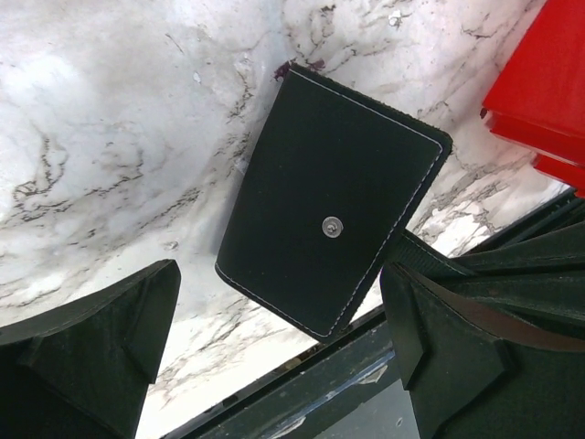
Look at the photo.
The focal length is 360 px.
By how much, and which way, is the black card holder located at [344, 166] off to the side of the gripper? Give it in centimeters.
2.6 cm right.
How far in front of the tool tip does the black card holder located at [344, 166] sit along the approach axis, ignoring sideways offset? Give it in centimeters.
2.9 cm.
